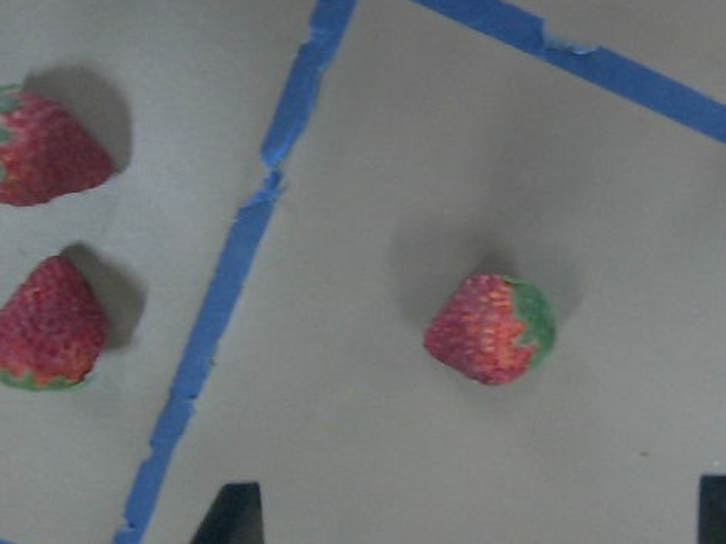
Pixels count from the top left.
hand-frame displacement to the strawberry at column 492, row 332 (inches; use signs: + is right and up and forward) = (0.3, 1.1, 1.6)
